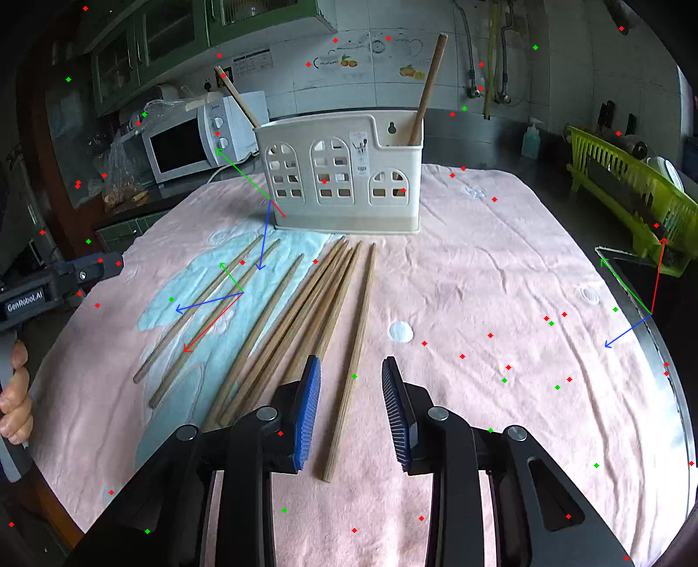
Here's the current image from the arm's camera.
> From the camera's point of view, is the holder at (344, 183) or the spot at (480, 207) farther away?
the spot at (480, 207)
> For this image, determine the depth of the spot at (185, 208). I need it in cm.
about 49.5cm
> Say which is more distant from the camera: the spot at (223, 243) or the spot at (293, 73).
the spot at (293, 73)
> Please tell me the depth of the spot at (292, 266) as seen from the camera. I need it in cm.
about 28.4cm
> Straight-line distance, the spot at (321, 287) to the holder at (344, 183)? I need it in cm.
about 12.4cm
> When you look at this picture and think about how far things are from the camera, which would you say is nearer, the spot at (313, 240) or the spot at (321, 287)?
the spot at (321, 287)
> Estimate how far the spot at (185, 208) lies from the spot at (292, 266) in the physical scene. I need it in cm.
about 40.1cm
